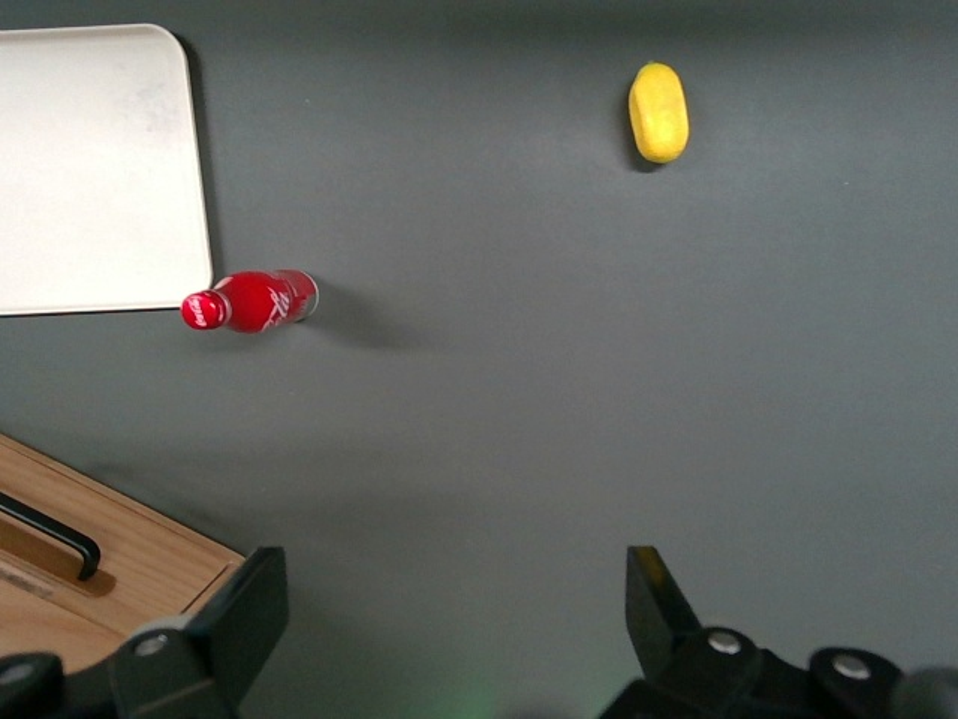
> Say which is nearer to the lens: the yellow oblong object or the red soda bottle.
red soda bottle
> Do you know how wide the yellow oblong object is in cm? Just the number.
4.8
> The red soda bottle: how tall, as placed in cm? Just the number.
17.9
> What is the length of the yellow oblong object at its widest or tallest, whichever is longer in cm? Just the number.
8.6
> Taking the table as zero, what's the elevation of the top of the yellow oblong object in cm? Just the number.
5.2
